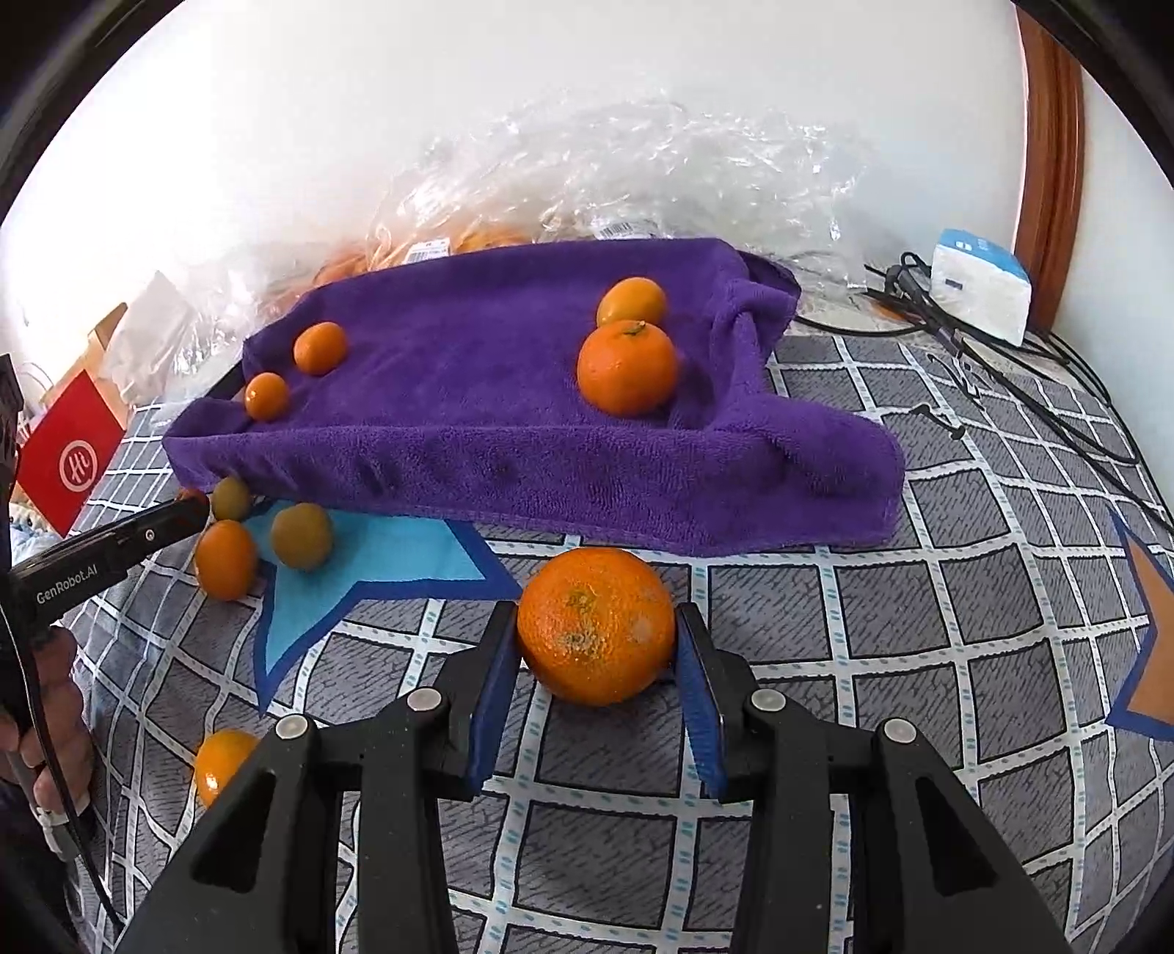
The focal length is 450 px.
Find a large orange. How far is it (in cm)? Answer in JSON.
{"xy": [596, 627], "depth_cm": 9.7}
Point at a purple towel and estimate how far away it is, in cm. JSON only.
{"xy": [454, 409], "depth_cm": 20.5}
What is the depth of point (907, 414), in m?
0.17
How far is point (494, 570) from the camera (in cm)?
14.8
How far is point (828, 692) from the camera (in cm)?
10.5
